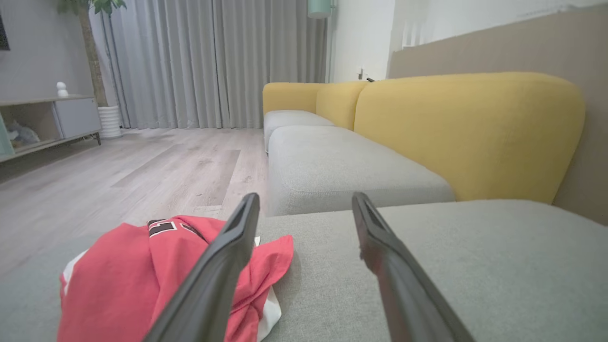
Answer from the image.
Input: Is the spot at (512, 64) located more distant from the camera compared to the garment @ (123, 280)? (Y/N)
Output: Y
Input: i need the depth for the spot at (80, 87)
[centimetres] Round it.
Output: 242 centimetres
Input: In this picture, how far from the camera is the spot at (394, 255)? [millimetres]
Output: 73 millimetres
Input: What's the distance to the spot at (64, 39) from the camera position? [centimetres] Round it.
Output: 219 centimetres
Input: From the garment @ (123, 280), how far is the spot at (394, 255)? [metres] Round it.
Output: 0.20 metres
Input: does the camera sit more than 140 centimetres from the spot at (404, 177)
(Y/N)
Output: N
